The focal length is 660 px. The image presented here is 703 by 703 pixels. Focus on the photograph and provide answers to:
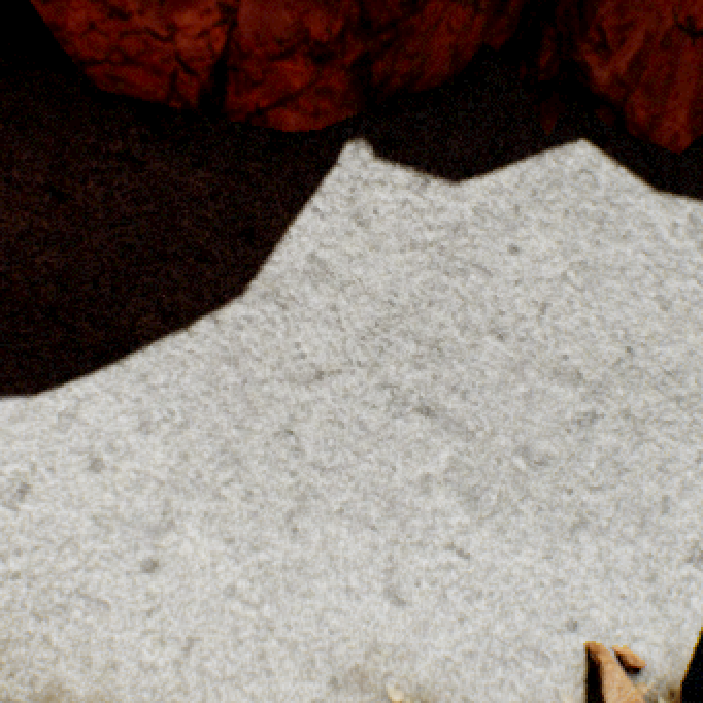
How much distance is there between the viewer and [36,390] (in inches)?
280

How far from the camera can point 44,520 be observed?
6.58m

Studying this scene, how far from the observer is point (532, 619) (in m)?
7.81

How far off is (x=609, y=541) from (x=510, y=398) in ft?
7.22

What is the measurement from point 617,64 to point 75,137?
25.8 ft

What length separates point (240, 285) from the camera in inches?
314

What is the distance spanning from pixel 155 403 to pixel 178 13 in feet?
15.3

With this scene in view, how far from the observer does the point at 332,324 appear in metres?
8.11

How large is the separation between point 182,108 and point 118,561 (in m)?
5.42

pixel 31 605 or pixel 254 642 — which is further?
pixel 254 642

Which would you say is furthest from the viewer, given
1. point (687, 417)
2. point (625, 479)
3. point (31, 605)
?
point (687, 417)

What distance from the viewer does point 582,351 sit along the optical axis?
9165 mm

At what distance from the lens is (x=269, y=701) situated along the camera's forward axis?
256 inches

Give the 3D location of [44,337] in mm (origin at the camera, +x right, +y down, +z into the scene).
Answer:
(-3453, -175, 7349)

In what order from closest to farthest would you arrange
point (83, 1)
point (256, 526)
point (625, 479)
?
point (256, 526) → point (83, 1) → point (625, 479)

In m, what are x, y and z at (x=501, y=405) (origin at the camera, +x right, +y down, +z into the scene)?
(1.93, 0.67, 8.56)

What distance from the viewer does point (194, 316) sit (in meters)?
7.77

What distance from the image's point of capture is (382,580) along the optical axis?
736cm

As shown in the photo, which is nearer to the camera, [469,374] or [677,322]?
[469,374]

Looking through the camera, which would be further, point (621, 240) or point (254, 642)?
point (621, 240)

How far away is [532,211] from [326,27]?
3.76 meters

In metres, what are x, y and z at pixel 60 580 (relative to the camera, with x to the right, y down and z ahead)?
(-2.81, 2.19, 6.40)

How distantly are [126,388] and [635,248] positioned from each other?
7.55 metres
